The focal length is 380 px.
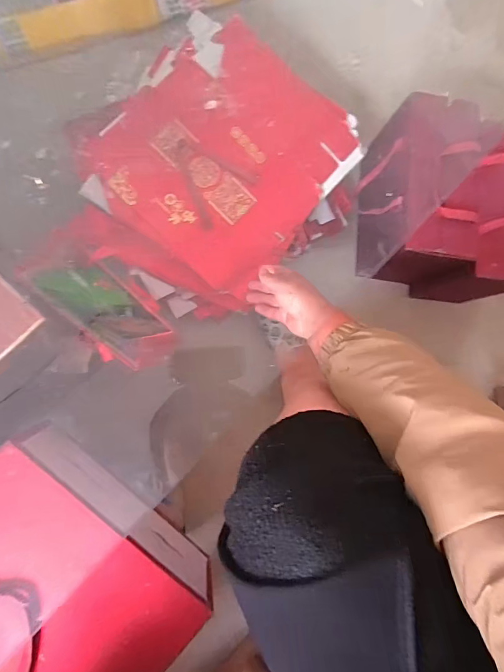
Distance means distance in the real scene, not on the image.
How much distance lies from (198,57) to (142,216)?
0.294m

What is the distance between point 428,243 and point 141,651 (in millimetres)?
672

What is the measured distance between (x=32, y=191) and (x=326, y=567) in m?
1.136

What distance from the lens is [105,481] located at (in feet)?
1.624

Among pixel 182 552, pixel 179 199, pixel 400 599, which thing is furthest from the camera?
pixel 179 199

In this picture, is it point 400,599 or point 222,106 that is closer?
point 400,599

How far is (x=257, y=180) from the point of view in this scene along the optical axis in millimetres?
645

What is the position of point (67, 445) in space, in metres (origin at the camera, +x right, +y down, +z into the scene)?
(-0.238, 0.140, 0.489)

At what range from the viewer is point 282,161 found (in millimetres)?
666

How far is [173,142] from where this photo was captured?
63.1 cm

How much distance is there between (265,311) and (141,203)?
27.3 centimetres

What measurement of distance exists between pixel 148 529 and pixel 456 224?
63.3 centimetres

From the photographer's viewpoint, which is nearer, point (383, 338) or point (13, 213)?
point (383, 338)

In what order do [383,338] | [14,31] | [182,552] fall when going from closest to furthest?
1. [383,338]
2. [182,552]
3. [14,31]

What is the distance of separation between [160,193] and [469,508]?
0.592 m

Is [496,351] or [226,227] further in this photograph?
[496,351]

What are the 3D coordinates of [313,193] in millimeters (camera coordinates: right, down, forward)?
(107, -248, 663)

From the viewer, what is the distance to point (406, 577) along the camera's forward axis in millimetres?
233

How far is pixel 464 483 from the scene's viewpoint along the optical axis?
25.5cm

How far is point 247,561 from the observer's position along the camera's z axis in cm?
27.2

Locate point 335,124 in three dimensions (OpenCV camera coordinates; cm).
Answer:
(15.0, -37.9, 68.4)

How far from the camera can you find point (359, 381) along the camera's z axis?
0.362m

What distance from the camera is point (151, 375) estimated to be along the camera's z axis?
559 millimetres
